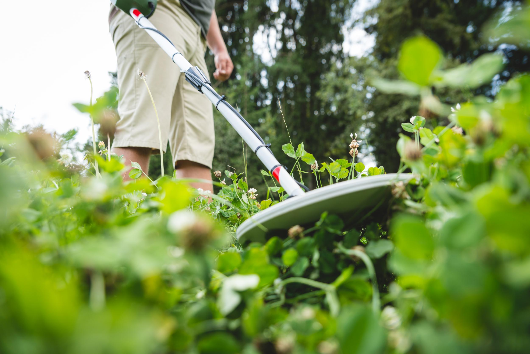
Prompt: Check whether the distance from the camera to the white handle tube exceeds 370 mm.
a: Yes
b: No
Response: a

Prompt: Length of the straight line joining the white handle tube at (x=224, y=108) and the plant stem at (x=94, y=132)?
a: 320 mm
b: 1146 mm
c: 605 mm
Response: a

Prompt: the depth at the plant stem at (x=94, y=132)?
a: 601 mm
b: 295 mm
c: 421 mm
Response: a

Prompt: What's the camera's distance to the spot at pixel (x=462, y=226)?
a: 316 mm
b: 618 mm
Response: a

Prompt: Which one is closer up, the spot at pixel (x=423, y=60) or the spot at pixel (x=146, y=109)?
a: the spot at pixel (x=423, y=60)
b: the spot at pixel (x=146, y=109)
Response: a

